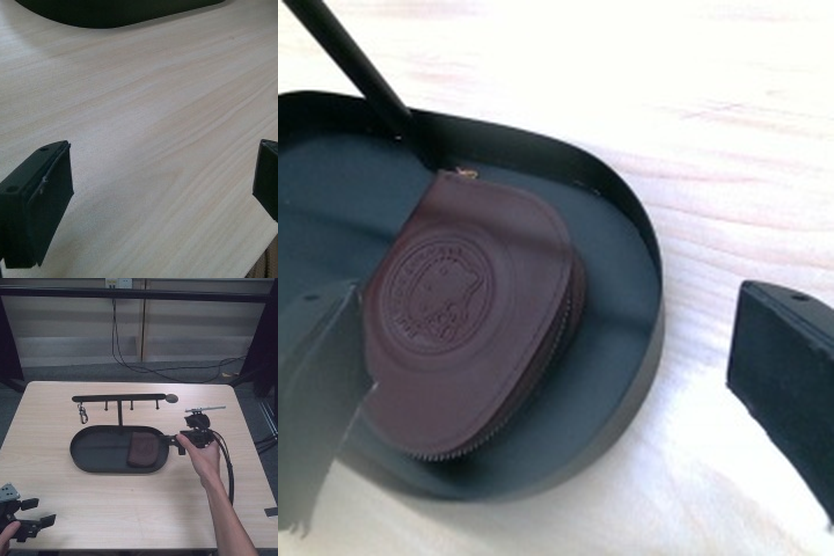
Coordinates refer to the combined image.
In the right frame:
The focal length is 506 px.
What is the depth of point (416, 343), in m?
0.191
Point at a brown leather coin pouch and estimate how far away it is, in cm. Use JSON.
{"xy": [468, 314], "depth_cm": 18.7}
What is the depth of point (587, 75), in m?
0.263
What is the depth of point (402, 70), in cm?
32.0
